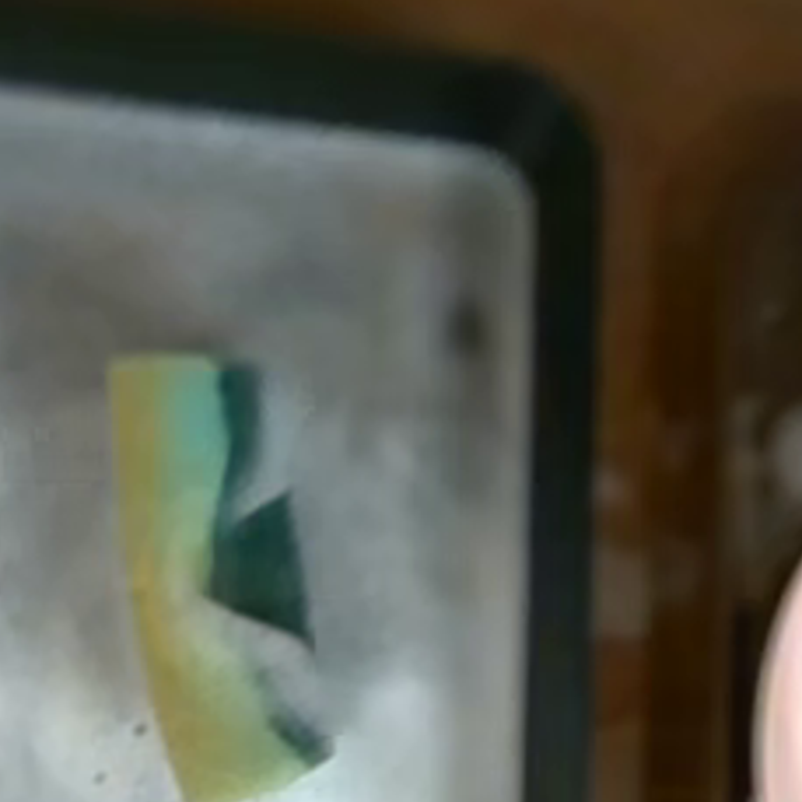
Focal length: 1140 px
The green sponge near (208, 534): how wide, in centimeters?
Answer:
Around 3.5 centimeters, I'd say.
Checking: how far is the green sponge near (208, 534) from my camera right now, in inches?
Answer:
I'd estimate 9.1 inches.
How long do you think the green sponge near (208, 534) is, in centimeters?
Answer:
I'd say 9.0 centimeters.
